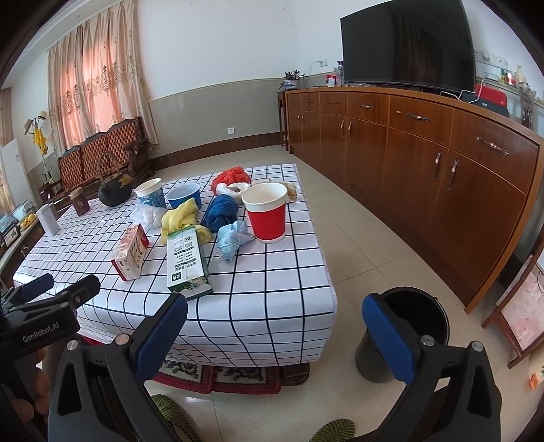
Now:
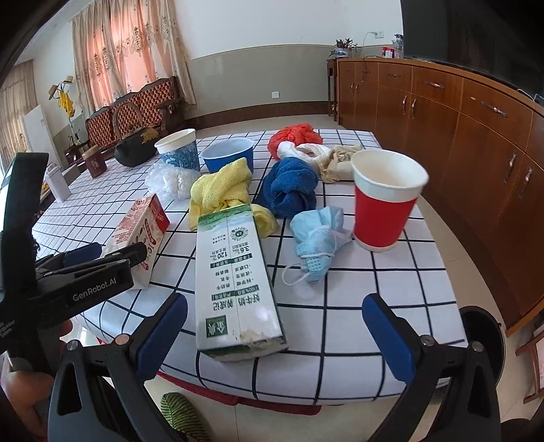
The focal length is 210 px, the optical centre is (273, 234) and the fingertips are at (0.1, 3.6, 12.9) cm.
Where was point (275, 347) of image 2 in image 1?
[204, 285]
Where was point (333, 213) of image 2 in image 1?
[239, 224]
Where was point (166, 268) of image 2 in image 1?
[149, 266]
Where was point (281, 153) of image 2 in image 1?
[218, 191]
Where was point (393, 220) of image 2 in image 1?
[272, 222]
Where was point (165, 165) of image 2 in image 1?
[143, 205]
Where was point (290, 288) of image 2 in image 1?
[217, 265]
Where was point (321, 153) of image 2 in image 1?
[244, 188]
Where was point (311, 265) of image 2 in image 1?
[224, 250]
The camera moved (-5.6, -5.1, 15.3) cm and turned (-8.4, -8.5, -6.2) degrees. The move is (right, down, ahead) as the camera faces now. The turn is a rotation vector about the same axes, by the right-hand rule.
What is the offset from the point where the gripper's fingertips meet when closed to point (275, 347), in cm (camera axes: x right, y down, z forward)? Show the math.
Match in image 1: (204, 285)
Lens distortion: large, but it mostly cancels out here
Without the rotation = (204, 285) rotated by (8.4, 8.5, 6.2) degrees = (235, 246)
Parallax in y = 246 - 347 = -101 px
Pixels from centre = 246 - 234 = 12 px
Depth = (focal length * move down - pixels from centre * move ahead) / parallax = (210 * (-5.1) - 12 * 15.3) / (-101) = (-1071 - 183.6) / (-101) = -1254.6 / (-101) = 12.4 cm
Right of the camera ≈ 0.2 cm
Down from the camera ≈ 7.4 cm
Offset = (right, down, depth) - fingertips = (0.2, 7.4, 12.4) - (0.1, 3.6, 12.9) = (0.1, 3.8, -0.5) cm
Between the fingers? no
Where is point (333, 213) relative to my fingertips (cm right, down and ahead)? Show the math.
Match in image 1: (239, 224)
Lens distortion: small
Without the rotation = (239, 224) rotated by (8.4, 8.5, 6.2) degrees = (273, 191)
Parallax in x = 273 - 333 = -60 px
Pixels from centre = 273 - 273 = 0 px
Depth = (focal length * move right - pixels from centre * move ahead) / parallax = (210 * (-5.6) - 0 * 15.3) / (-60) = (-1176 - 0) / (-60) = -1176 / (-60) = 19.6 cm
Right of the camera ≈ 5.9 cm
Down from the camera ≈ -2.1 cm
Offset = (right, down, depth) - fingertips = (5.9, -2.1, 19.6) - (0.1, 3.6, 12.9) = (5.8, -5.7, 6.7) cm
Between the fingers? no
